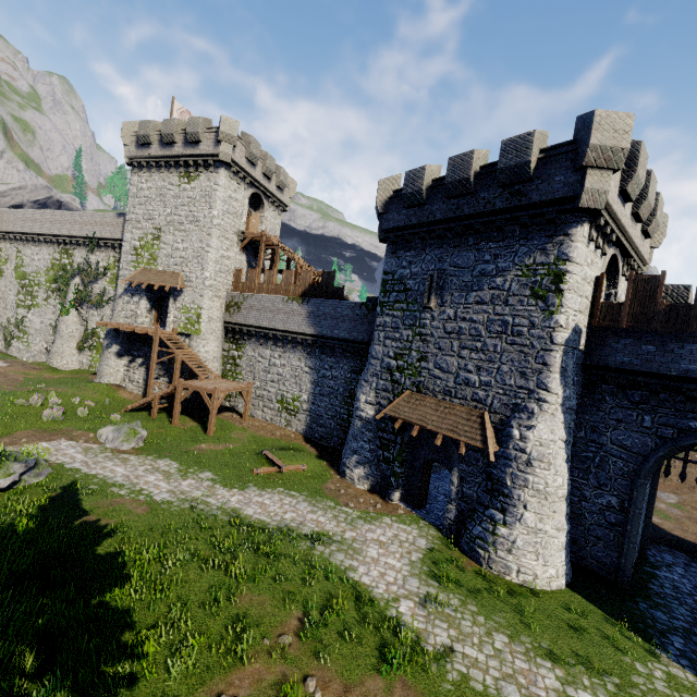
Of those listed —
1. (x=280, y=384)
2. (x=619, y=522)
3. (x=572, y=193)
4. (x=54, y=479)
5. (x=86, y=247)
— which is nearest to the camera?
(x=572, y=193)

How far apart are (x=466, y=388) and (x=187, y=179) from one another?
2771 centimetres

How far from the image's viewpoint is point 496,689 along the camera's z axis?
863 cm

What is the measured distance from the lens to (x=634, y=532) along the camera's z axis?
44.0 ft

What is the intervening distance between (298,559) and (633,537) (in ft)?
41.9

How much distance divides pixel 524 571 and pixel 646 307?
10.9m

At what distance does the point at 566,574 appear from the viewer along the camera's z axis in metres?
13.3

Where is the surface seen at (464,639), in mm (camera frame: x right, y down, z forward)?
(3331, 8366, 10008)

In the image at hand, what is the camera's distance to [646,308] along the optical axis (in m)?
13.3

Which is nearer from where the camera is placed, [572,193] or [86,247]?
[572,193]

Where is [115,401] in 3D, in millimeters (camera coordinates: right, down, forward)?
(-18504, 4203, 27734)

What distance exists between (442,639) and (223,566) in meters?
7.08

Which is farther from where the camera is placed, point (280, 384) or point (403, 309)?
point (280, 384)

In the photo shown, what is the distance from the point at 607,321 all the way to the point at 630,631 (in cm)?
1071

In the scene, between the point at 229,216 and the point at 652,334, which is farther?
the point at 229,216

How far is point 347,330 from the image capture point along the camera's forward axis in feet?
76.6

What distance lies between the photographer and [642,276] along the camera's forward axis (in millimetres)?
13422

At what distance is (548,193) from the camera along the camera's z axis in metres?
13.3

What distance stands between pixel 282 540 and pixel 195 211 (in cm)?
2597

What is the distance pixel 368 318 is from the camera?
22.5 metres

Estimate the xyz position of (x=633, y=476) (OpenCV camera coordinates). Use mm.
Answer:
(11153, 5012, 13648)

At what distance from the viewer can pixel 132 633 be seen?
8.75 meters

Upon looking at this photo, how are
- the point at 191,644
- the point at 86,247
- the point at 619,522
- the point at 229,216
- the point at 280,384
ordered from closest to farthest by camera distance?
the point at 191,644 < the point at 619,522 < the point at 280,384 < the point at 229,216 < the point at 86,247
